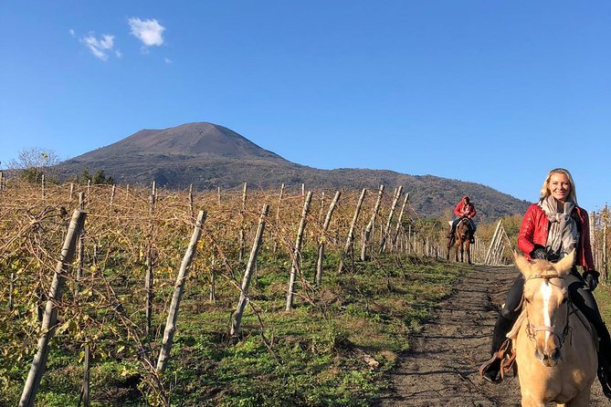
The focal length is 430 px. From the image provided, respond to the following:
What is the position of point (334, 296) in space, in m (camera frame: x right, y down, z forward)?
(0.74, 2.34, 10.90)

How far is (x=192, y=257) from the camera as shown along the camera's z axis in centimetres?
524

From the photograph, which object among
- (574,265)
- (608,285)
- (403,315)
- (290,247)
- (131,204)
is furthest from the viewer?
(608,285)

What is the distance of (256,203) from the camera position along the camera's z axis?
12258mm

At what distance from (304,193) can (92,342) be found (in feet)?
27.6

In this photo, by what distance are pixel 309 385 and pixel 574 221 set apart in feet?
13.2

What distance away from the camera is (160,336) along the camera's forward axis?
8.09 m

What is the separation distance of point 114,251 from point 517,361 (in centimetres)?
519

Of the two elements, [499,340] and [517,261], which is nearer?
[517,261]

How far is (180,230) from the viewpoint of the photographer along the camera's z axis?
6.36 meters

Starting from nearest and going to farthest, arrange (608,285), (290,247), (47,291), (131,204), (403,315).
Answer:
(47,291) < (290,247) < (131,204) < (403,315) < (608,285)

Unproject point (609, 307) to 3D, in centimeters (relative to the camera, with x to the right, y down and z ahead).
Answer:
(734, 252, 1041)

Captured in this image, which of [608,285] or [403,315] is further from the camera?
[608,285]

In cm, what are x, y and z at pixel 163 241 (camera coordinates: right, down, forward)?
(-205, 55, 621)

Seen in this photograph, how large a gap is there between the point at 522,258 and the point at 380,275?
388 inches

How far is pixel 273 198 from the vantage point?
11.0m

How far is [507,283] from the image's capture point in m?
14.3

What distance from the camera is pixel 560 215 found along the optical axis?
4.62 meters

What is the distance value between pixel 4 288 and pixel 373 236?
13204mm

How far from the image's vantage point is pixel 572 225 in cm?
460

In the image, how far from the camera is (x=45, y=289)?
11.7 ft

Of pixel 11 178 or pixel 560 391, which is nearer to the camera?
pixel 560 391

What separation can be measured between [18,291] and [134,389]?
2.66m
